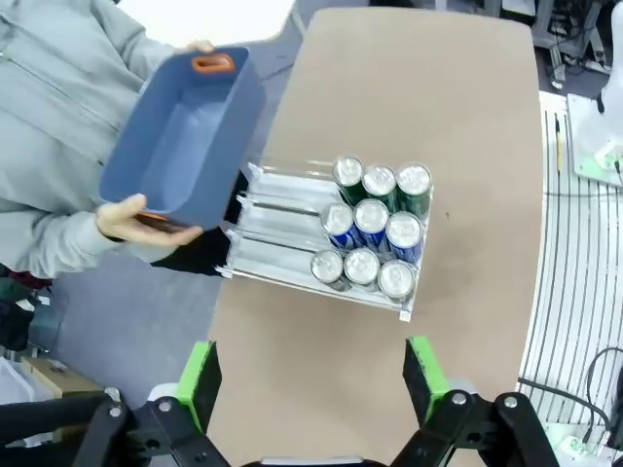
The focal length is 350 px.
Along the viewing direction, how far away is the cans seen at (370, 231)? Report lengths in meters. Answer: 0.50
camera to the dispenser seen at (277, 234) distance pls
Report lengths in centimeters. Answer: 69
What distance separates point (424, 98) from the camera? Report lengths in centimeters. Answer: 69
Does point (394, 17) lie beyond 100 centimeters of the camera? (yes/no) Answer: no
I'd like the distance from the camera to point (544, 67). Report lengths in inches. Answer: 59
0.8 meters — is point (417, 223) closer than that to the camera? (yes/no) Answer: yes
